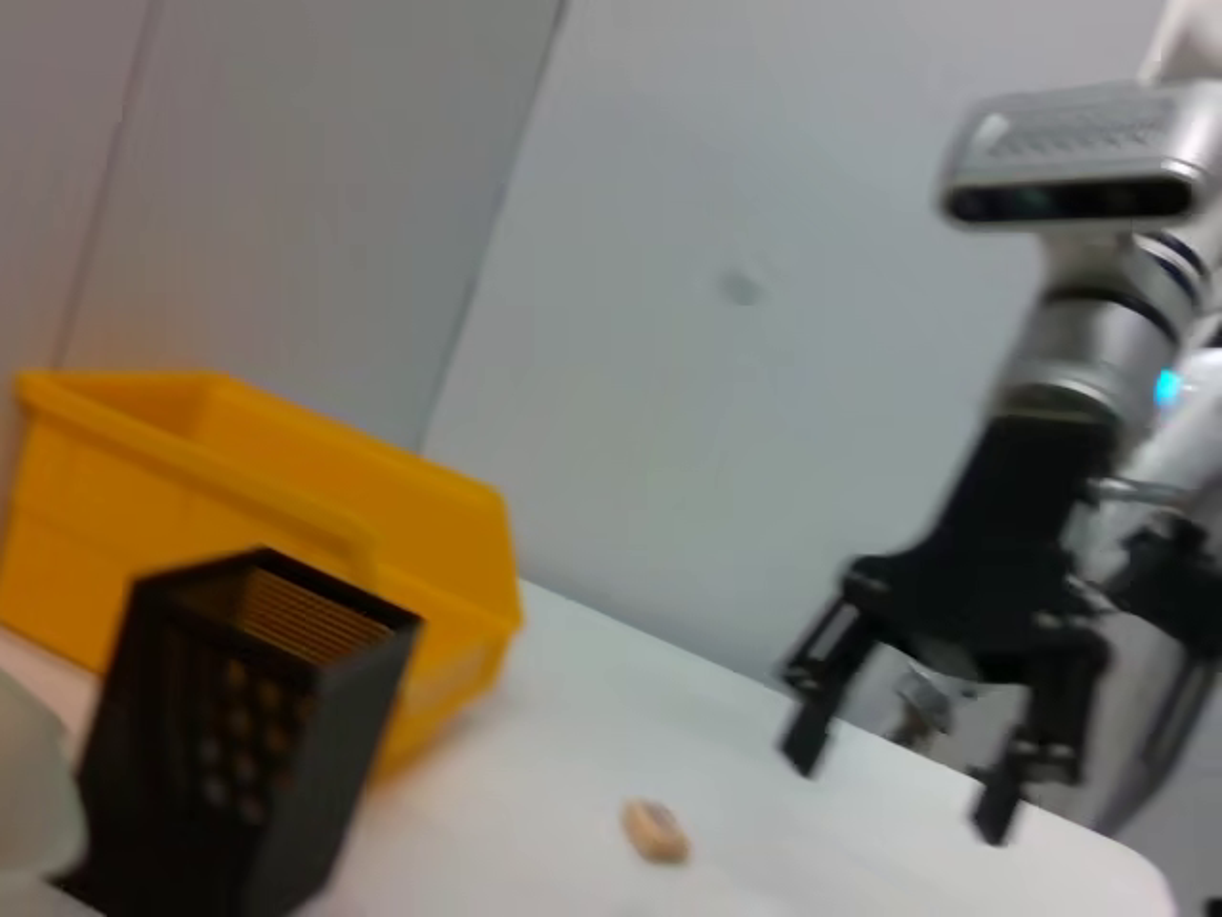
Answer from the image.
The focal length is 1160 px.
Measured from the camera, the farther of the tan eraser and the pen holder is the tan eraser.
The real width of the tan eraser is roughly 2.4 cm.
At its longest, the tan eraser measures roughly 3.3 cm.
